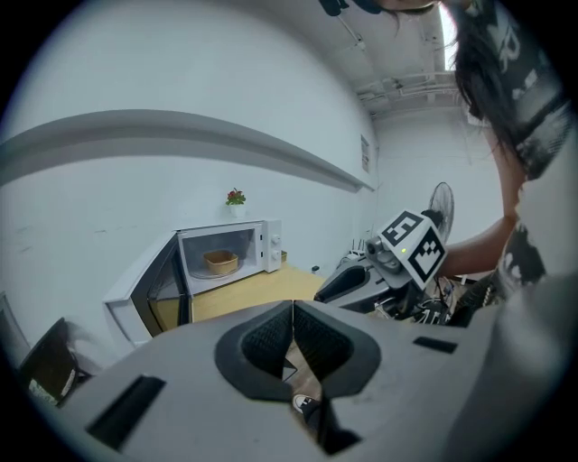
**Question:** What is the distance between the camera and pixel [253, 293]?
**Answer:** Approx. 49.0 cm.

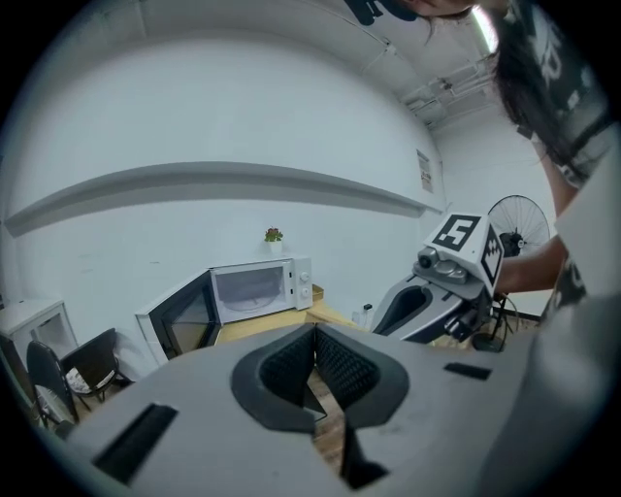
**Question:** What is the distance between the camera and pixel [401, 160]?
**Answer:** Approx. 131.4 cm.

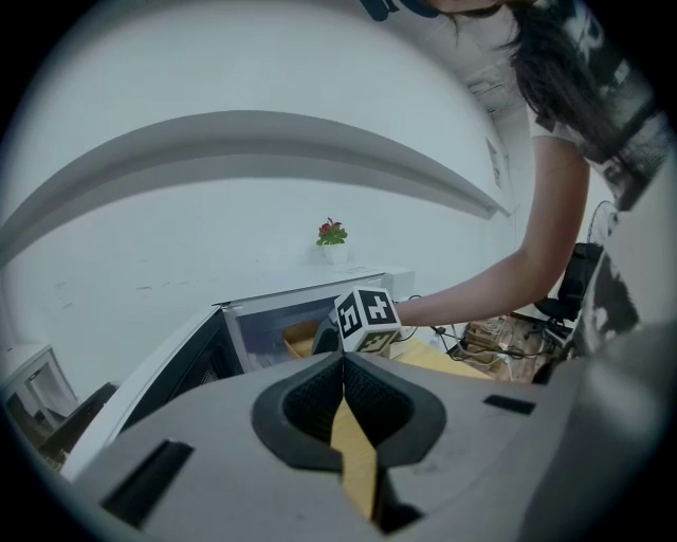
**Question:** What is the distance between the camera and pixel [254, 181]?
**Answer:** Approx. 50.2 cm.

